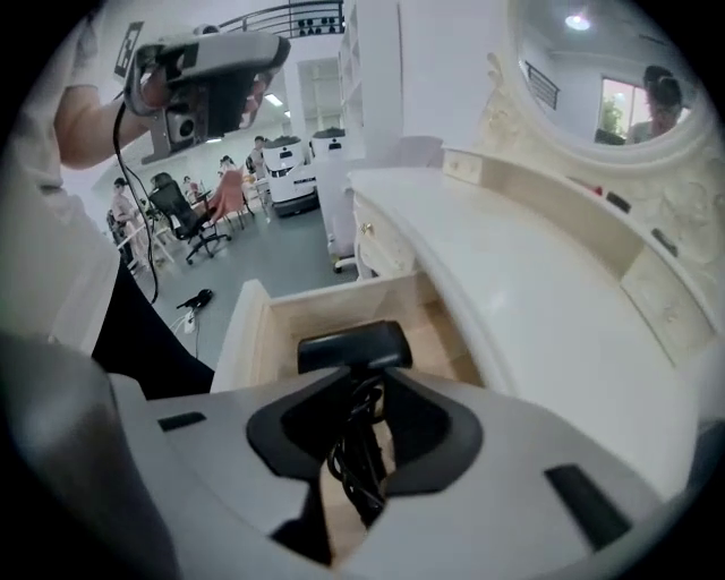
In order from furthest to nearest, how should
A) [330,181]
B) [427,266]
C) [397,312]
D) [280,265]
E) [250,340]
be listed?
[280,265], [330,181], [397,312], [427,266], [250,340]

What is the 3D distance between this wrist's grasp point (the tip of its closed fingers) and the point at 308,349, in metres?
0.086

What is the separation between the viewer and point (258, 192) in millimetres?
2389

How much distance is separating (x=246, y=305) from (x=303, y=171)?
1183mm

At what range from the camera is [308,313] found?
219 mm

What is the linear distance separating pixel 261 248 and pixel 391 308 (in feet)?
6.185

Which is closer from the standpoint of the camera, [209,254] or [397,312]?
[397,312]

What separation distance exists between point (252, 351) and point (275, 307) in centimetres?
6.7

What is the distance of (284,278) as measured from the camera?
1328 mm

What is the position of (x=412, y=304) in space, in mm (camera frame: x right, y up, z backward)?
(73, -27, -257)

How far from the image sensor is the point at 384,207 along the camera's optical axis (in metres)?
0.302

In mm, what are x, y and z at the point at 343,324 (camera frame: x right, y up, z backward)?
(-30, -54, -239)

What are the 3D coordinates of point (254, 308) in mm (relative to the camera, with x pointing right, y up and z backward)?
(-131, -26, -180)

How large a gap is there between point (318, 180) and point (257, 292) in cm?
111.2

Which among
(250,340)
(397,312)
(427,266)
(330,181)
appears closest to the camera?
(250,340)

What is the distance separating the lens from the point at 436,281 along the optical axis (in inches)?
7.42

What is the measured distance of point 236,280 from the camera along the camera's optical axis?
1.349 meters

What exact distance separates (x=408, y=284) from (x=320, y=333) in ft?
0.473

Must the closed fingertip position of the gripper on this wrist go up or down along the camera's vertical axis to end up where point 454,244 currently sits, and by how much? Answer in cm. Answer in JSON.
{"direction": "up", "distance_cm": 11.3}

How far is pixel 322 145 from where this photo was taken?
6.214 ft

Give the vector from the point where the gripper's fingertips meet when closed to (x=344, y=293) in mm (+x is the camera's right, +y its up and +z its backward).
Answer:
(-19, 43, -113)

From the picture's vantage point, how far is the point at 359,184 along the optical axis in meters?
0.434

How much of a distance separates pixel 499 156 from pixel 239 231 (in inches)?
108.85

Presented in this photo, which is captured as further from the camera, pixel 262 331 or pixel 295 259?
pixel 295 259

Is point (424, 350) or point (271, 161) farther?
point (271, 161)

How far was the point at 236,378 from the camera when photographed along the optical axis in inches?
4.83

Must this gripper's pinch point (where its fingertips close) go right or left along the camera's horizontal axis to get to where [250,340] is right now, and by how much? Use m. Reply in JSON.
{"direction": "left", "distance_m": 0.115}
